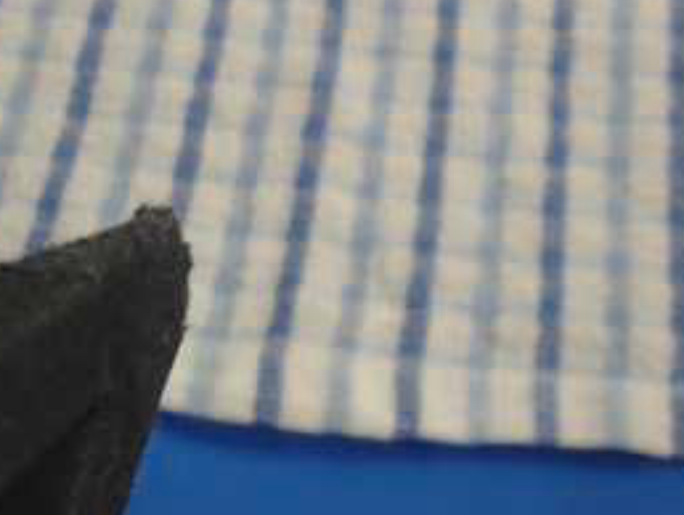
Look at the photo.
distance from point (459, 290) to point (566, 298)?
(A) 8cm (B) 4cm (C) 2cm (D) 5cm
C
How far is it from point (393, 171) over to point (300, 404)?
(A) 11cm (B) 6cm
B
How far do you reckon point (444, 511) is from point (600, 14)?
(A) 26cm (B) 13cm
B
